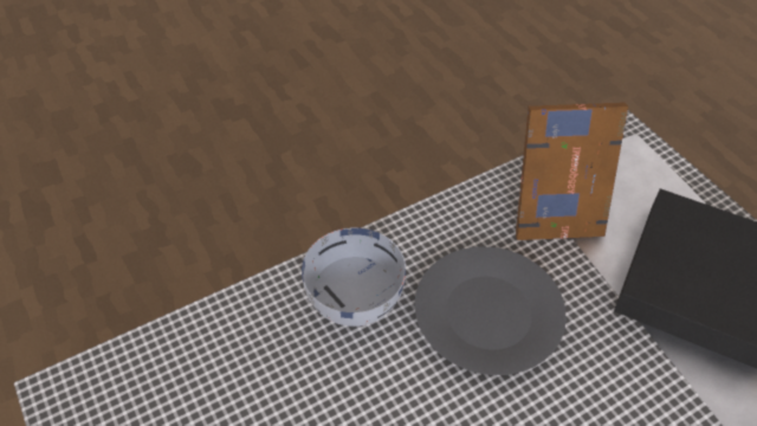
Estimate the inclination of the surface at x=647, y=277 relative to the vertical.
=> about 90 degrees
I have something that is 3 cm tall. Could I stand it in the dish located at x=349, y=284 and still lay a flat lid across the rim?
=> yes
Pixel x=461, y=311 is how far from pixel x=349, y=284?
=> about 17 cm
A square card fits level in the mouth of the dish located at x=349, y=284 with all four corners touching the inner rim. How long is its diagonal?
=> about 15 cm
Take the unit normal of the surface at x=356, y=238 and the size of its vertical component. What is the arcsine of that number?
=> about 7 degrees
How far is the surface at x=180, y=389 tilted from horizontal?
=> about 0 degrees
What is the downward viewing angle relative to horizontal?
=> about 50 degrees
